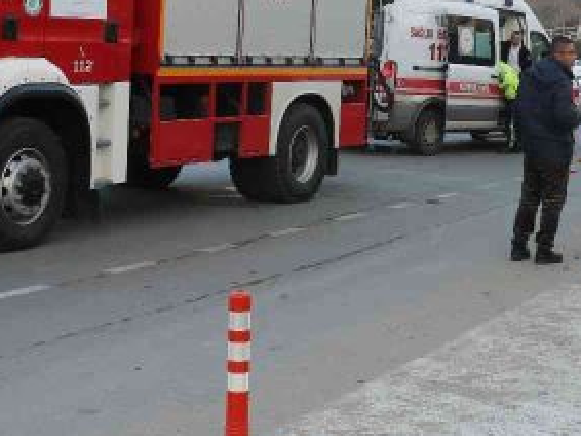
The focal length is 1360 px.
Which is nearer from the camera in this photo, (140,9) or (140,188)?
(140,9)

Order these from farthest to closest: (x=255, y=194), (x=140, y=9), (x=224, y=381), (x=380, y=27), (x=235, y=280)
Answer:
1. (x=380, y=27)
2. (x=255, y=194)
3. (x=140, y=9)
4. (x=235, y=280)
5. (x=224, y=381)

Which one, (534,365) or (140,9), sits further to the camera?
(140,9)

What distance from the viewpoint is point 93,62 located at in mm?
11514

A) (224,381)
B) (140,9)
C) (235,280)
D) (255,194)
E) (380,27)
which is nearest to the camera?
(224,381)

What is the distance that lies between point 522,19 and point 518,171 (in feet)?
13.5

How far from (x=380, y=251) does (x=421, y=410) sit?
488cm

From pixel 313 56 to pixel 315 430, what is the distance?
847cm

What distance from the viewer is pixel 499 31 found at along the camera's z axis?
2105cm

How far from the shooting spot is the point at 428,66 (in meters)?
20.0

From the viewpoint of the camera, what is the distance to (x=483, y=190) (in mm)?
16012

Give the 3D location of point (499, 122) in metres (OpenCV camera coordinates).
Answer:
(3.33, -1.52, 21.45)

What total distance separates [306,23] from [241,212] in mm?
2117

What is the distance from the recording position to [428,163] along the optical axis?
19.1m

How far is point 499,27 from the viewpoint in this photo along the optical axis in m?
21.0

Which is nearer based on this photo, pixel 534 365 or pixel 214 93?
pixel 534 365

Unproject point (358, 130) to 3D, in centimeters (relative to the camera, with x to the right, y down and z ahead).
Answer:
(77, -99, 1544)

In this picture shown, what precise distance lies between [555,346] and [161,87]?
212 inches

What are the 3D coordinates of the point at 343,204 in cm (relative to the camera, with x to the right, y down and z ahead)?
(57, -14, 1454)

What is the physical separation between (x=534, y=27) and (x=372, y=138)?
3462 millimetres

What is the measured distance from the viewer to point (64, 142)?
11.6m

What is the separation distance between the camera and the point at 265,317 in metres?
8.91

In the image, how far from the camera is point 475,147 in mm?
22187
